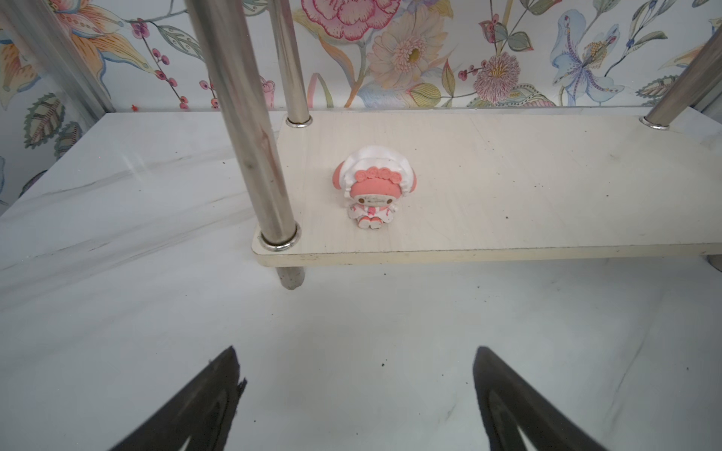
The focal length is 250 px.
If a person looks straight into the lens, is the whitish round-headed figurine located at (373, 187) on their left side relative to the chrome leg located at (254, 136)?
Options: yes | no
yes
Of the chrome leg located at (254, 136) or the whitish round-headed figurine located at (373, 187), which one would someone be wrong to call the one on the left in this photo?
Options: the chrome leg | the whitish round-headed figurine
the whitish round-headed figurine
